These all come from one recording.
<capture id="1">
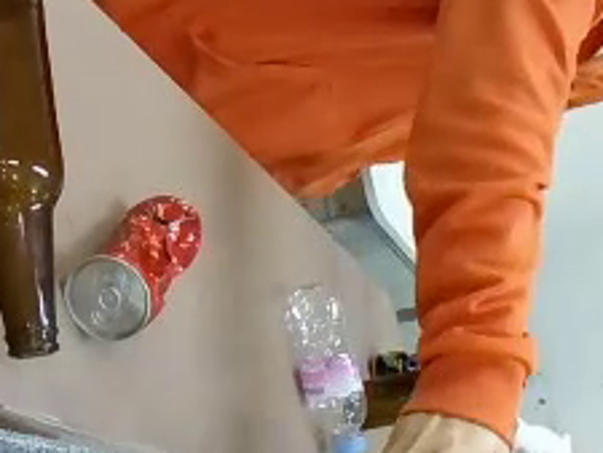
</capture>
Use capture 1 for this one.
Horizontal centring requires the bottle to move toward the right.
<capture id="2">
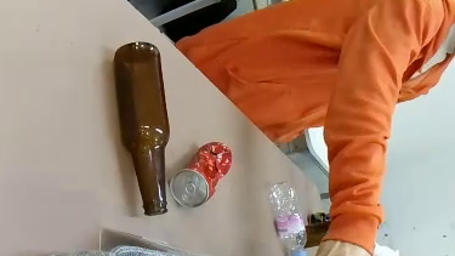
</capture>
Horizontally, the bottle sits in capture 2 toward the left.
